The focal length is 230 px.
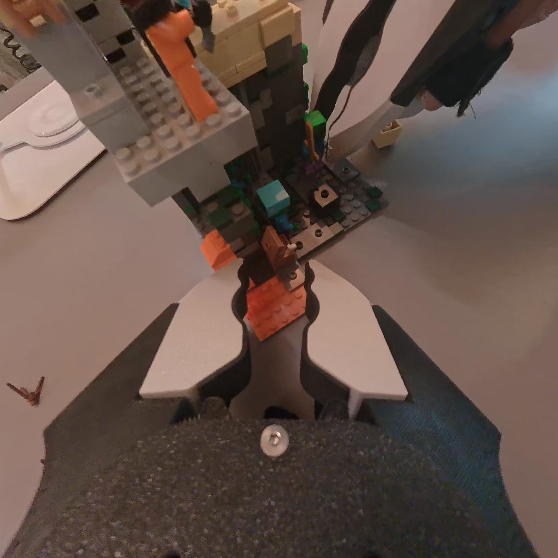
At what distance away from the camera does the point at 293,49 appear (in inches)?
4.82

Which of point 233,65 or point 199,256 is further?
point 199,256

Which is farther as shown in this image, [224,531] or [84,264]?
[84,264]

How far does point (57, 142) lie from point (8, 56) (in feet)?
10.462

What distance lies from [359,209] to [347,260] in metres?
0.041

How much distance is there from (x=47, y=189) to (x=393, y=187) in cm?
31.0

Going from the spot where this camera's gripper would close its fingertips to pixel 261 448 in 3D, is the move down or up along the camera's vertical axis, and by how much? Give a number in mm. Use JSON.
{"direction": "down", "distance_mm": 44}

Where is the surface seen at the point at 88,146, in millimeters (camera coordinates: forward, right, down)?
(238, -194, -135)

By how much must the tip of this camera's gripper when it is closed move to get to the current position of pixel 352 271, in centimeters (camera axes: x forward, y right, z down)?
(1.3, 5.1, 0.4)

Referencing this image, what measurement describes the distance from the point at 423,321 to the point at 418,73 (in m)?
0.124

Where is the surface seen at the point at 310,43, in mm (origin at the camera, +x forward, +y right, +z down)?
(256, 34, -258)

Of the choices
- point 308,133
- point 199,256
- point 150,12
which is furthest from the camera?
point 199,256

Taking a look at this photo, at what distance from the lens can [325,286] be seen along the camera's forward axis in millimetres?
103

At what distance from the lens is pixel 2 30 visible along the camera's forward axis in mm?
2012

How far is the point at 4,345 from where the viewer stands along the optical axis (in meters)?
0.171

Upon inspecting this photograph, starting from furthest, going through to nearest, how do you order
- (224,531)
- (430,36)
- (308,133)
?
(308,133) > (430,36) > (224,531)

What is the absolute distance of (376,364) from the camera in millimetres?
70

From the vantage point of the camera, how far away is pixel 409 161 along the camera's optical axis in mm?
183

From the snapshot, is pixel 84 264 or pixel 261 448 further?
pixel 84 264

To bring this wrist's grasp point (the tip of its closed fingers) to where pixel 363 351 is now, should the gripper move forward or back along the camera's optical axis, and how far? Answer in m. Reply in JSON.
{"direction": "back", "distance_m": 0.070}

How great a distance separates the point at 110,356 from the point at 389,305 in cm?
18.6

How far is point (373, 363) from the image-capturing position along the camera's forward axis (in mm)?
70

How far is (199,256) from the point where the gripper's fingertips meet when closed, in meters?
0.068

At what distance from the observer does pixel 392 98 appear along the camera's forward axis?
114 mm

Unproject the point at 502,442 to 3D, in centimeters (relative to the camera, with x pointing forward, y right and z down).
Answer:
(11.4, 10.9, 8.0)

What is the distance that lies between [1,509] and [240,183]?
0.227 meters

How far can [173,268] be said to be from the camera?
177mm
